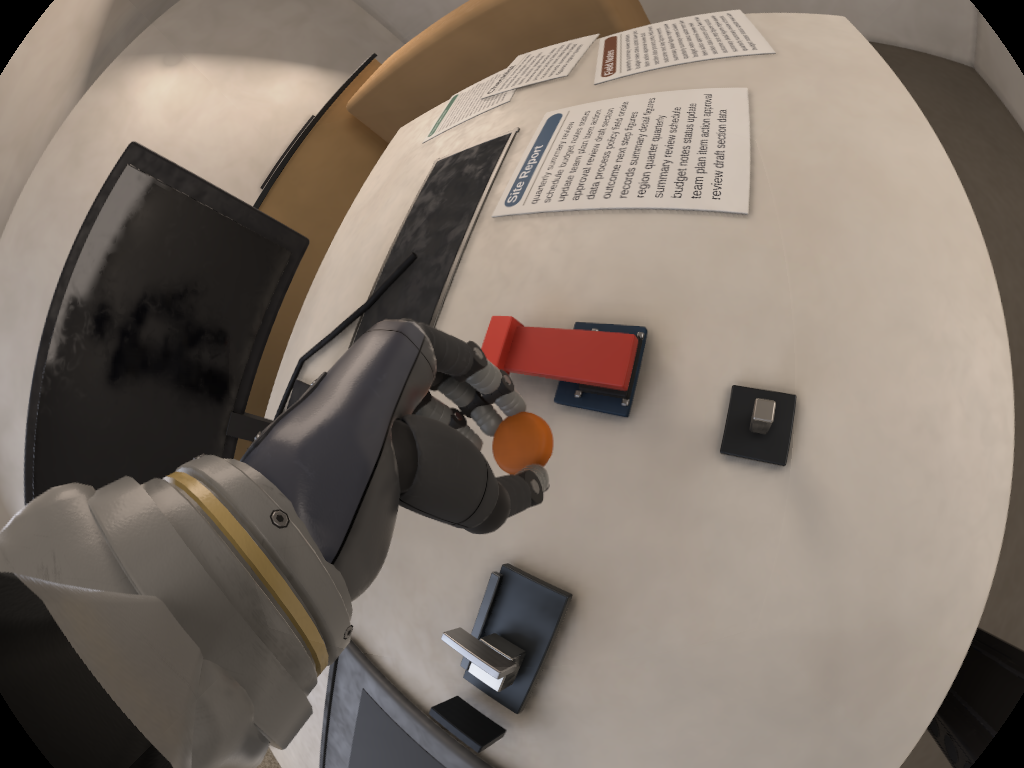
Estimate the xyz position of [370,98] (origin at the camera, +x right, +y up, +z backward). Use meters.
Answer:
(-0.630, 1.271, -1.163)

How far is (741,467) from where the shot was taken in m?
0.251

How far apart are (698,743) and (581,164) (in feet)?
2.313

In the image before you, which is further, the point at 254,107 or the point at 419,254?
the point at 254,107

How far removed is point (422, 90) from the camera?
110.0 centimetres

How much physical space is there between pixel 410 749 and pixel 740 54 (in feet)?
3.897

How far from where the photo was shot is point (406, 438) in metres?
0.096

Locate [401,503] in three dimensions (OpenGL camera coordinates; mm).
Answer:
(-33, -35, -99)

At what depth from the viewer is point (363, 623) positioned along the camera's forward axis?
0.437 meters

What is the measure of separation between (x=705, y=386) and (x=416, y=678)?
0.496 metres

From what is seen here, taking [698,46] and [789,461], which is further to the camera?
[698,46]

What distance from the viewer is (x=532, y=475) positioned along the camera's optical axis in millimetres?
163

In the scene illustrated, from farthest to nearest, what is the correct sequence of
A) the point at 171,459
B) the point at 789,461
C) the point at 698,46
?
the point at 171,459 → the point at 698,46 → the point at 789,461

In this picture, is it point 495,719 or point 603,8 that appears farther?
point 603,8

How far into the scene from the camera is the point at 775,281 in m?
0.270

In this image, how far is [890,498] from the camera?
0.162 meters

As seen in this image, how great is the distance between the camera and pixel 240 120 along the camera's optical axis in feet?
4.181

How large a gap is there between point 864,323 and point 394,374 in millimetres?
368

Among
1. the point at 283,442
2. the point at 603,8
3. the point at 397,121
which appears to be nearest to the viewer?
the point at 283,442

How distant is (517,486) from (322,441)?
0.089 meters

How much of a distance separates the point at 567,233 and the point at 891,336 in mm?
391

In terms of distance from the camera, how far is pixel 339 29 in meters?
1.476

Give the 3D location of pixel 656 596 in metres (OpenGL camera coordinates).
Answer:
(0.124, -0.182, -0.255)
